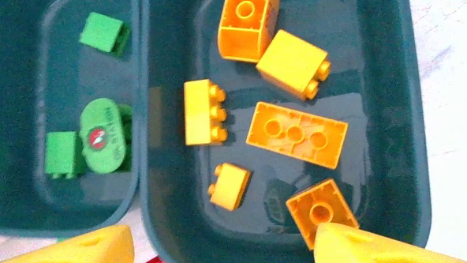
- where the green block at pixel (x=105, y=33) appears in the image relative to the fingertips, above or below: Above
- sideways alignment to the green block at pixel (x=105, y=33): Left by 108 mm
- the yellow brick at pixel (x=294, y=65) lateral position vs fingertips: Right by 51 mm
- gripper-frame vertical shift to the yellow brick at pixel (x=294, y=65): Up by 14 mm
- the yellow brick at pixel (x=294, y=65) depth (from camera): 213 mm
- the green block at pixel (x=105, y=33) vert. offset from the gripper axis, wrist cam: Up by 21 mm
